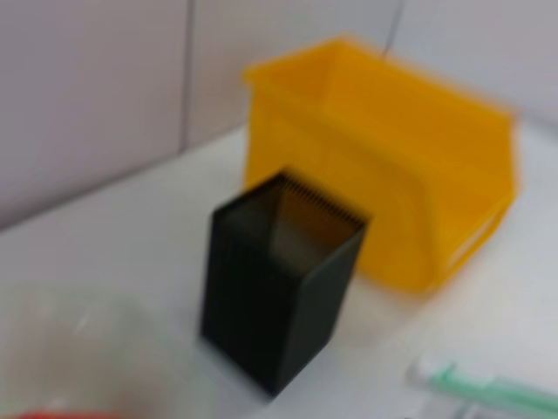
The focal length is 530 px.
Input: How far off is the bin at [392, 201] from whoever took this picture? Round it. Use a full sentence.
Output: Seen from the camera, the bin at [392, 201] lies at a depth of 39 centimeters.
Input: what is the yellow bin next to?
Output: a black mesh holder
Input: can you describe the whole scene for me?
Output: a black, open-topped mesh container stands on a white surface in front of a yellow plastic bin, with pale panels behind them. at the lower left there's a blurry, clear-looking container with something red at the bottom edge, and at the lower right there's a green and white stick-like object. the whole image is out of focus.
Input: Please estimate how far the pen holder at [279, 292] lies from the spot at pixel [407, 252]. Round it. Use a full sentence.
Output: A string stretched from the pen holder at [279, 292] to the spot at pixel [407, 252] would measure 14 centimeters.
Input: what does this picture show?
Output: it's a blurry shot of a black mesh holder and a yellow plastic bin on a white surface, with a few other items partly in view.
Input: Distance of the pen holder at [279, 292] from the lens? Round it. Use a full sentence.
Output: The pen holder at [279, 292] appears at a camera distance of 31 centimeters.
